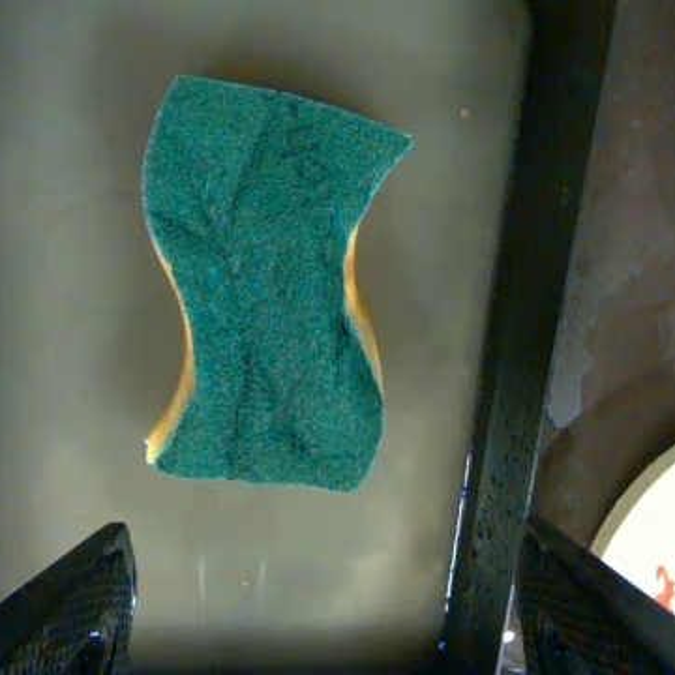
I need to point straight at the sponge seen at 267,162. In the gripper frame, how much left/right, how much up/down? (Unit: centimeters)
Left: 1.7 cm, up: 4.2 cm.
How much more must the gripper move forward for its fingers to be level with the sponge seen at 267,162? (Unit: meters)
About 0.100 m.
